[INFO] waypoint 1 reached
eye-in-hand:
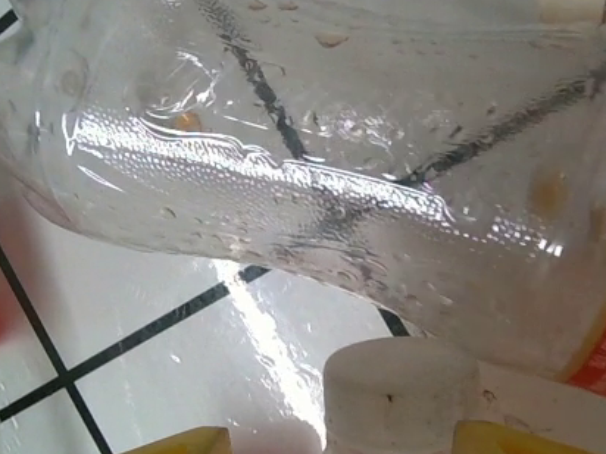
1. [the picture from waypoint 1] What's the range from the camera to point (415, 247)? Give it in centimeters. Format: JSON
{"estimate_cm": 9.3}
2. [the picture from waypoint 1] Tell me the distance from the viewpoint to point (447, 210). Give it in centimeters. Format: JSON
{"estimate_cm": 8.9}
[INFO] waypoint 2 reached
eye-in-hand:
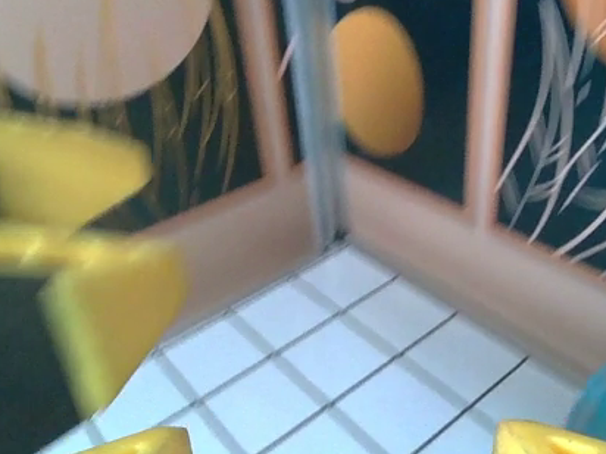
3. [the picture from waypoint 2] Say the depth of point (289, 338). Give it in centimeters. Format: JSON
{"estimate_cm": 68.4}
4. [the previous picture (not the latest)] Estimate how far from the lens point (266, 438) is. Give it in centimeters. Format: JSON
{"estimate_cm": 16.2}
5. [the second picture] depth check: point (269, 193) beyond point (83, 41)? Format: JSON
{"estimate": true}
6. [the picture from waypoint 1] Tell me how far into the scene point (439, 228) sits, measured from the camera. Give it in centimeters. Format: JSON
{"estimate_cm": 9.0}
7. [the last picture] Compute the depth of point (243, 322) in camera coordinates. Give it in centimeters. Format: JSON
{"estimate_cm": 71.9}
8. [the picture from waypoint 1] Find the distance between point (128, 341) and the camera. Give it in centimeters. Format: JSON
{"estimate_cm": 17.2}
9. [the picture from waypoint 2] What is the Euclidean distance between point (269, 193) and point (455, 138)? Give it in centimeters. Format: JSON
{"estimate_cm": 28.2}
